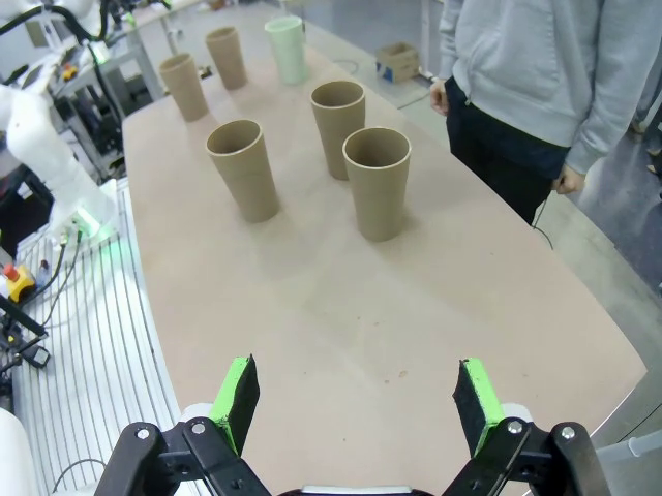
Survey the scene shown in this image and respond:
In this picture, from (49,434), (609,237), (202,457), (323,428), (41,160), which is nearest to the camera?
(202,457)

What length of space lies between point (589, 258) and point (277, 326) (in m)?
1.59

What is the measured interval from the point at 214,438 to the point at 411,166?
0.63 metres

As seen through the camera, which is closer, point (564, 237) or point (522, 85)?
point (522, 85)

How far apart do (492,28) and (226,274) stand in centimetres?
65.3

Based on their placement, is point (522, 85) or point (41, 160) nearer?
point (522, 85)

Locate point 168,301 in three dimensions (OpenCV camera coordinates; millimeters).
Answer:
(-259, 64, 553)

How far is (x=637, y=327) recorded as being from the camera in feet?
4.04

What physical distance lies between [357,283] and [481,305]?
17.8cm

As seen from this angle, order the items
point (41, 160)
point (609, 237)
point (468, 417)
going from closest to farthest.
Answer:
point (468, 417) → point (41, 160) → point (609, 237)

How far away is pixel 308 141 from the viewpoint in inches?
28.66

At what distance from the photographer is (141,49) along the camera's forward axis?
6.319 ft

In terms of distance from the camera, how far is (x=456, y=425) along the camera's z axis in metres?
0.40

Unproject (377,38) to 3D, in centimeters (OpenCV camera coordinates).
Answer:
(41.3, -200.6, 293.6)

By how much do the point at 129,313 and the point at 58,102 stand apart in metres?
2.05

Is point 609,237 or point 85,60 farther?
point 85,60

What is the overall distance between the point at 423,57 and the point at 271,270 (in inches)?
94.66

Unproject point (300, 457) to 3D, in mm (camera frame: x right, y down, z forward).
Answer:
(-37, 234, 402)

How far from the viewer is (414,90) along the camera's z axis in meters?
2.33

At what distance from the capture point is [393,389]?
437 mm

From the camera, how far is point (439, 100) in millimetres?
876

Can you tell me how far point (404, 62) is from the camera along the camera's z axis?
7.543 feet

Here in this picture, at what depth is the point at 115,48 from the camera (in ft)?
6.45
